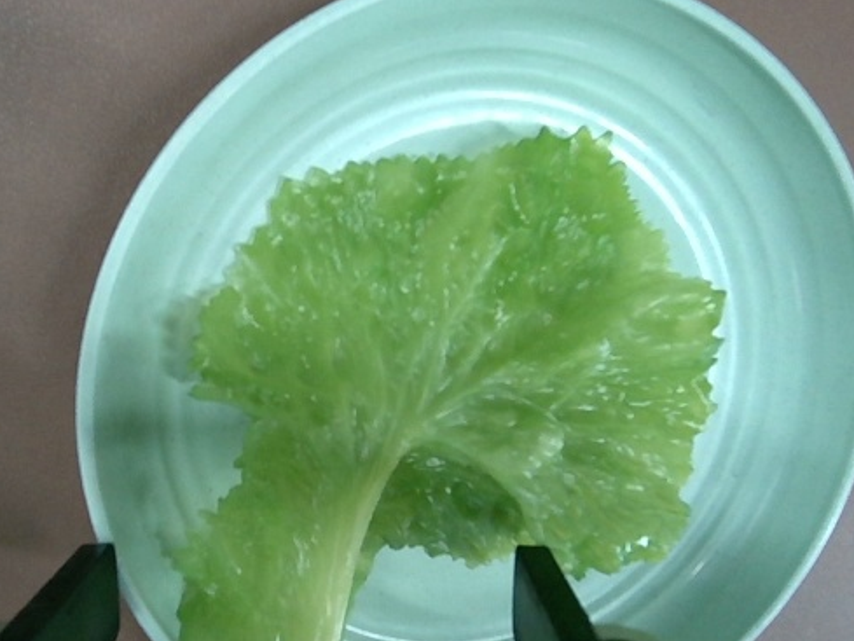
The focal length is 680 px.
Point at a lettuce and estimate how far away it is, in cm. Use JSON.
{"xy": [460, 409], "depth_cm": 15.3}
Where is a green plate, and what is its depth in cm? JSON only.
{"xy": [792, 165], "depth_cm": 16.5}
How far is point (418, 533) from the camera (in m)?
0.165
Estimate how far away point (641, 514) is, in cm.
16.1
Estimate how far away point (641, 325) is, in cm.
15.6
